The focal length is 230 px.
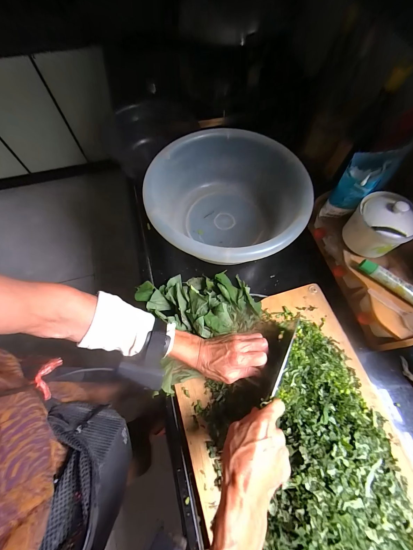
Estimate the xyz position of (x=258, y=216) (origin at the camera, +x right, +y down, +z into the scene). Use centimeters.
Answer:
(12.5, -14.0, 54.3)

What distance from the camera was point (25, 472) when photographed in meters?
0.234

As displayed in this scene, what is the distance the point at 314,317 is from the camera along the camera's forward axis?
0.446 m

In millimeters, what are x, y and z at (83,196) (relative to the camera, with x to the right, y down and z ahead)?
(-853, -547, 1635)

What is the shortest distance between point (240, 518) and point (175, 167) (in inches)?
22.50

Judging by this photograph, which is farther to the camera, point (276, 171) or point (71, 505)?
point (276, 171)

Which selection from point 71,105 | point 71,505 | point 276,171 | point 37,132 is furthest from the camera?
point 37,132

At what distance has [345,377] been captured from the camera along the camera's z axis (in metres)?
0.384

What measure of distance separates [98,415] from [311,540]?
31.3 centimetres

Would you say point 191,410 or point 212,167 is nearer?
point 191,410

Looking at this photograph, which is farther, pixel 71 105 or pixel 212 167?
pixel 71 105

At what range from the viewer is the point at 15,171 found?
150.0 cm

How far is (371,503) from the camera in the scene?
296 millimetres

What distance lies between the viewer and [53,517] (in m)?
0.253

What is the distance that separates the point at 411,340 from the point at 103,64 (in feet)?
4.035

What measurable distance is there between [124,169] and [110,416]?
4.685 ft

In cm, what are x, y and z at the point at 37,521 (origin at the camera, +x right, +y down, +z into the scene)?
(-15.2, 22.3, 21.2)

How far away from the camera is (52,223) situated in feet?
5.934

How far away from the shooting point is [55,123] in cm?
137.8

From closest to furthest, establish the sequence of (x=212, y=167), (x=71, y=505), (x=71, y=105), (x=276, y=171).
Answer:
(x=71, y=505), (x=276, y=171), (x=212, y=167), (x=71, y=105)

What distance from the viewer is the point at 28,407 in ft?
0.864

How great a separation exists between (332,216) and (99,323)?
0.473 metres

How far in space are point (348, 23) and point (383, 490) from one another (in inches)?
35.44
